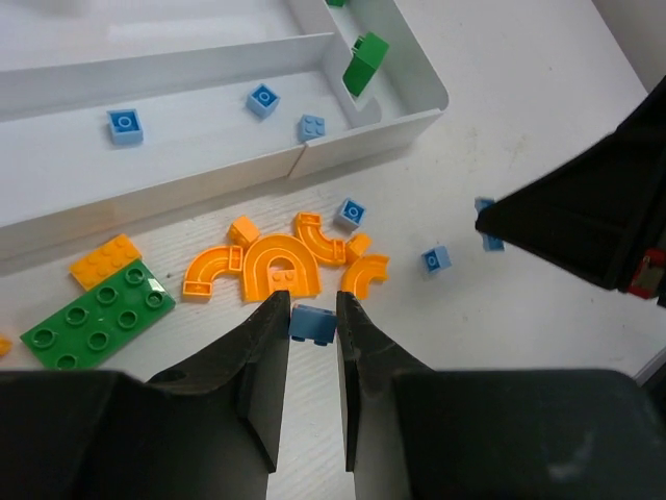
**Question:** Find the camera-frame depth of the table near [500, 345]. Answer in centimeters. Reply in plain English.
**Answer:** The table near [500, 345] sits about 30.8 centimeters away.

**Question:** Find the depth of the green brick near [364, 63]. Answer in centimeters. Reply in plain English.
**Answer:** The green brick near [364, 63] sits about 29.4 centimeters away.

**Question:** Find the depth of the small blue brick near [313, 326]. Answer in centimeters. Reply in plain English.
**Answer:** The small blue brick near [313, 326] sits about 14.2 centimeters away.

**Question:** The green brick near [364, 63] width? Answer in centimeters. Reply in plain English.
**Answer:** roughly 2.0 centimeters

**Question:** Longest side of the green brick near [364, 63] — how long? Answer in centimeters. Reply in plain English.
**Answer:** Best guess, 4.3 centimeters.

